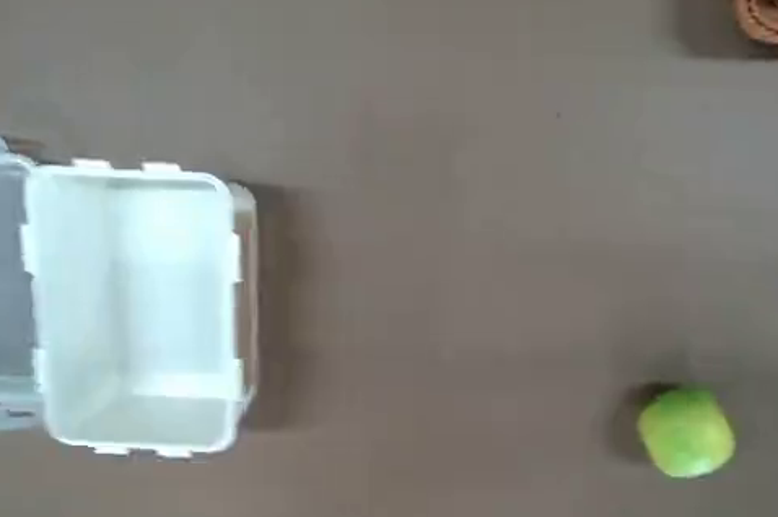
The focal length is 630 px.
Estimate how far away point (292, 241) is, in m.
0.57
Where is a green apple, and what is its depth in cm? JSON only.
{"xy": [684, 430], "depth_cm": 55.2}
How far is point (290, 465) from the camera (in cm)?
62.0
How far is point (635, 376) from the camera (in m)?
0.60
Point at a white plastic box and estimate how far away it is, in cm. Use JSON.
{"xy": [135, 256], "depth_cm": 56.7}
